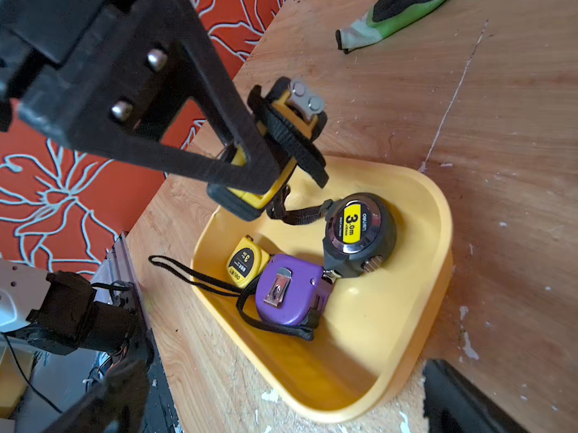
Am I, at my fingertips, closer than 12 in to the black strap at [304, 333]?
yes
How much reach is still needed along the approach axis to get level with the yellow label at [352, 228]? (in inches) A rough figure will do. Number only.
6
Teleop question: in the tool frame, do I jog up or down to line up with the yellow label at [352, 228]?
down
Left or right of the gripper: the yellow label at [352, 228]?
right
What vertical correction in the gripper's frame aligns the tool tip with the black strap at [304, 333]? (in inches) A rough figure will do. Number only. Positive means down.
4
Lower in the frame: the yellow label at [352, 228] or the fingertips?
the fingertips
